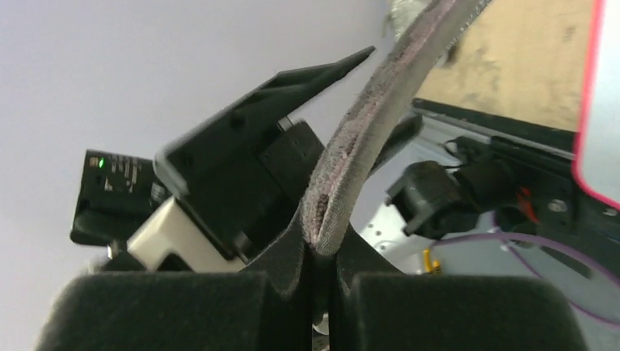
(1) How far does the camera sit from the surface at 2,252? (Unit: inches) Reply in plain English.
Solution: Along the camera's viewing axis, the surface at 2,252 is 24.3 inches out.
(2) From the camera, how far is the surface at 385,266? (Unit: inches) Reply in plain English.
Solution: The distance from the camera to the surface at 385,266 is 3.2 inches.
(3) Looking at this photo, what's the depth of the surface at 320,269? (Unit: inches) Reply in plain English.
Solution: The distance between the lens and the surface at 320,269 is 3.1 inches.
(4) is the surface at 145,256 further away than 10 inches from cam
Solution: No
(5) What depth does the camera see the surface at 63,58 at? (Unit: inches) Reply in plain English.
Solution: The surface at 63,58 sits 21.5 inches from the camera.
